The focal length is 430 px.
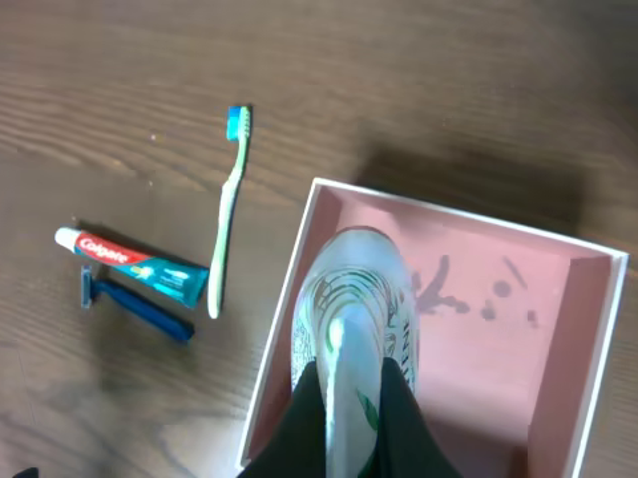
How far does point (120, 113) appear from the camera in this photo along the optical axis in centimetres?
42.5

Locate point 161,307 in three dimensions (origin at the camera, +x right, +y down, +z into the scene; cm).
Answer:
(-13.9, 6.1, 39.6)

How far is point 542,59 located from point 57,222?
0.46 meters

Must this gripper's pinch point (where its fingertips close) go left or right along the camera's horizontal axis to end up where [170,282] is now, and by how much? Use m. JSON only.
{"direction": "left", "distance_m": 0.134}

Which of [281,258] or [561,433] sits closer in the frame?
[561,433]

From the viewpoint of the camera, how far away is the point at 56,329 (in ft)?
1.38

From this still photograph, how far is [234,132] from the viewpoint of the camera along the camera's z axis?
38.5 centimetres

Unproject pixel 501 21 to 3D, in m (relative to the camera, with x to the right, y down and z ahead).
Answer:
(0.152, -0.181, 0.344)

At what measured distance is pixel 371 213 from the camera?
35.1 cm

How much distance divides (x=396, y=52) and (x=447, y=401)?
29.1 centimetres

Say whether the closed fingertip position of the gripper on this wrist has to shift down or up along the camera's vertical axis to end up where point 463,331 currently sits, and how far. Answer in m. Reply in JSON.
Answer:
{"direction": "down", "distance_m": 0.038}

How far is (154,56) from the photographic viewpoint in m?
0.42

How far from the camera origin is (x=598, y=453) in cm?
30.0

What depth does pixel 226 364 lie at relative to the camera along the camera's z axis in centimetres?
37.7

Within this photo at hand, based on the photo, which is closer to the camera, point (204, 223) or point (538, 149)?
point (538, 149)

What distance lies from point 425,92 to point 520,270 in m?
0.17

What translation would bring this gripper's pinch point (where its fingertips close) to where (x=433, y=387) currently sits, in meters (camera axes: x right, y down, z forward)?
(0.083, 0.082, 0.238)

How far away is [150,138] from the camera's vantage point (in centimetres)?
41.5

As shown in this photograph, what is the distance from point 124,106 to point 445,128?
0.30m

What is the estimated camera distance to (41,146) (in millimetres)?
443

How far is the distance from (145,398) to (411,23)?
40.2 centimetres

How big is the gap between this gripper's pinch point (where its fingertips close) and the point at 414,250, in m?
0.26

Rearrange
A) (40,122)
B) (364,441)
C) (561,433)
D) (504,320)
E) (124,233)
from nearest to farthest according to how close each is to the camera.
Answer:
(364,441), (561,433), (504,320), (124,233), (40,122)

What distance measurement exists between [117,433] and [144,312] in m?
0.11

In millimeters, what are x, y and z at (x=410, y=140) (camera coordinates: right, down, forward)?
(77, -83, 355)

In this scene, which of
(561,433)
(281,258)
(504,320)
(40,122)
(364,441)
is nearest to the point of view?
(364,441)
